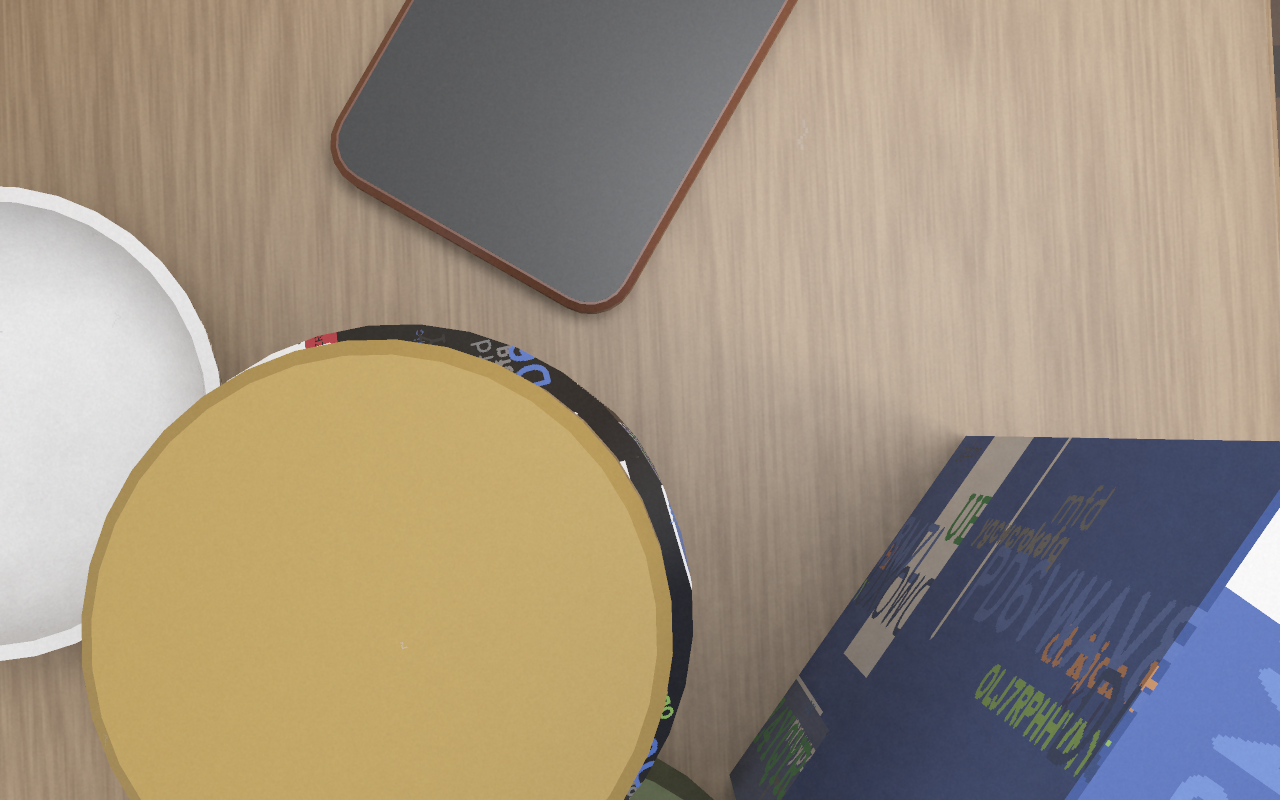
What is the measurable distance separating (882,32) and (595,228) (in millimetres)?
77

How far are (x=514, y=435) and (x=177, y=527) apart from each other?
4.3 cm

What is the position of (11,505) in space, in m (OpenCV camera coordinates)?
(-0.134, 0.023, 0.314)

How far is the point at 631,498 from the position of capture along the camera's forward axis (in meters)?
0.18

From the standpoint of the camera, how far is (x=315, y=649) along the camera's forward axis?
7.14 inches

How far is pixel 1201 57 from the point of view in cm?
32.0

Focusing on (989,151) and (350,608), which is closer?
(350,608)

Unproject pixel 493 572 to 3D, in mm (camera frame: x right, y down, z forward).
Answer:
(-18, 21, 182)

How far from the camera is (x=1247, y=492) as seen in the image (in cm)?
16.1

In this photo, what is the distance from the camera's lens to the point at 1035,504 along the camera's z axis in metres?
0.23

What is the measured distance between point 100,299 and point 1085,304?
0.21 metres

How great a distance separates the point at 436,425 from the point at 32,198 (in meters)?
0.15

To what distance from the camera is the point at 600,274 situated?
311 millimetres

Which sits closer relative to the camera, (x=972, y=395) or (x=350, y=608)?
(x=350, y=608)

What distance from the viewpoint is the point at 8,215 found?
29.6cm

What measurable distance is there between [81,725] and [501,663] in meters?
0.17

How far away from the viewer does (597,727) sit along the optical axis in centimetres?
18.1

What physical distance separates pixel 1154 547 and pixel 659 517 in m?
0.06

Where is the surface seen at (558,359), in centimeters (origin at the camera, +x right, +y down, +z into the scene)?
(-1.8, -0.9, 31.8)

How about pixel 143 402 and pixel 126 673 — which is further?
pixel 143 402

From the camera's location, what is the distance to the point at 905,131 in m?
0.32
